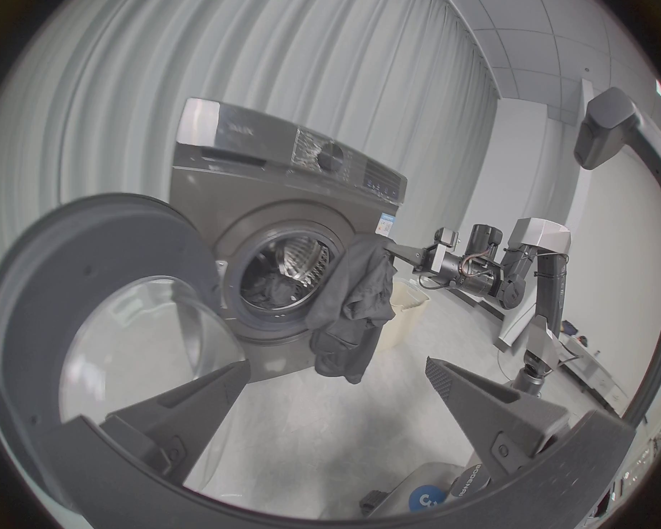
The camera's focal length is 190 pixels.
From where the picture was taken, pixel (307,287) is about seventy-one centimetres away.
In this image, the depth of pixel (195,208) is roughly thirty centimetres.
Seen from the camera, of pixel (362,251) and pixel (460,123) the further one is pixel (460,123).
